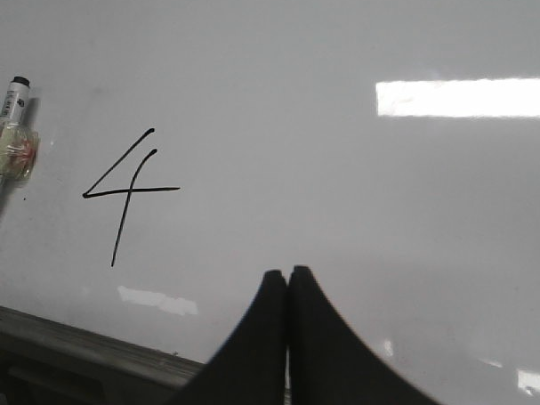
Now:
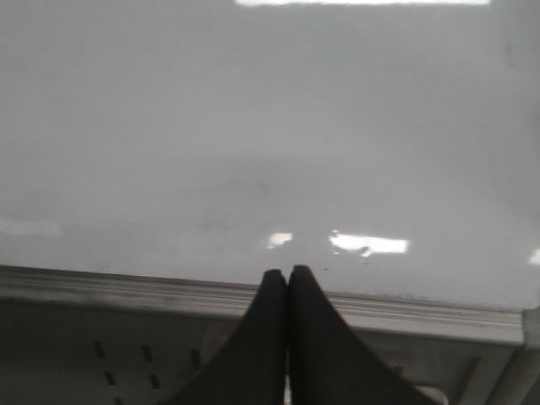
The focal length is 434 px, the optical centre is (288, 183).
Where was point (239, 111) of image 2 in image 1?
[422, 246]
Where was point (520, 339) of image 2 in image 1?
out of view
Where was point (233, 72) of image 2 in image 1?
[417, 209]
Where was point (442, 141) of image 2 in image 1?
out of view
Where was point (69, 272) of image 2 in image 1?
hidden
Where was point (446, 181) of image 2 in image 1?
out of view
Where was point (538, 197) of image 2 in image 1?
out of view
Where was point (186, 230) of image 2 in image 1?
hidden
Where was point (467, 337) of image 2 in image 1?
out of view
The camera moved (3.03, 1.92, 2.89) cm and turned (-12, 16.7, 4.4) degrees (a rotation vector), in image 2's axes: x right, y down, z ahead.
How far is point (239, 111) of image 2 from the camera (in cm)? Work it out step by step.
Same point in image 1: (422, 246)
Lens distortion: small
Corrected for the turn = (422, 246) rotated by (12, -16.7, -4.4) degrees = (291, 148)
Shift in x = 291 − 239 = 52 px
Pixels from centre = 291 − 288 = 3 px
Depth = (focal length × move right − pixels from centre × move ahead) ÷ shift = (434 × 3.03 − 3 × 2.89) ÷ 52 = (1315.02 − 8.67) ÷ 52 = 1306.35 ÷ 52 = 25.1 cm
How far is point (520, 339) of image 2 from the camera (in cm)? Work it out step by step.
Same point in image 1: out of view, so can't triangulate
Depth by eye ≈ 22.8 cm
